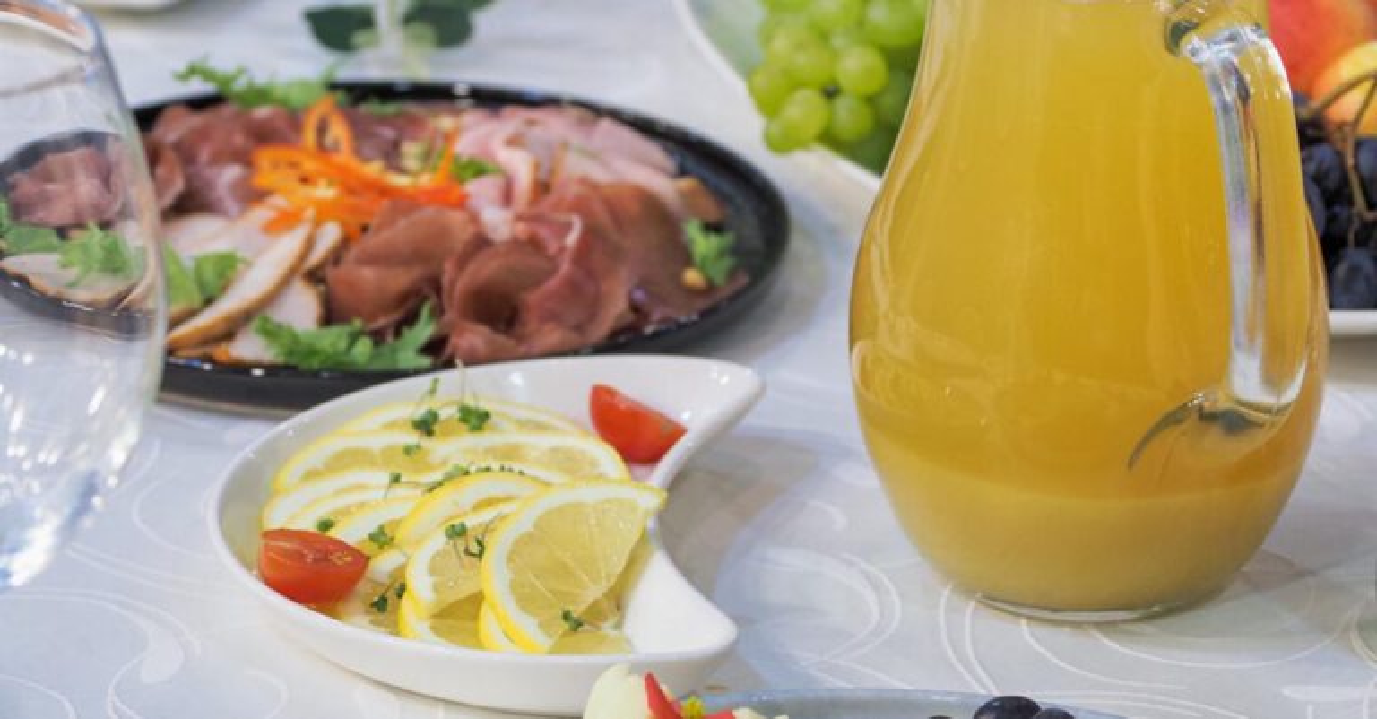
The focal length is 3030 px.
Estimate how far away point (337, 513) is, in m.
0.896
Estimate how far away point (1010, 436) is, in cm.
82.9
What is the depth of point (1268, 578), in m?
0.894
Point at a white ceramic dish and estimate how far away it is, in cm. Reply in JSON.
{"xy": [511, 678], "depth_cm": 80.7}
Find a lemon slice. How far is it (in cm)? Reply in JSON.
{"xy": [452, 422], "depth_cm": 94.0}
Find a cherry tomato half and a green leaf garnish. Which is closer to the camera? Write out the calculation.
Cherry tomato half: at (309, 565), depth ≈ 85.2 cm
Green leaf garnish: at (348, 345), depth ≈ 104.2 cm
Comparison: 85.2 < 104.2
Closer to the camera: cherry tomato half
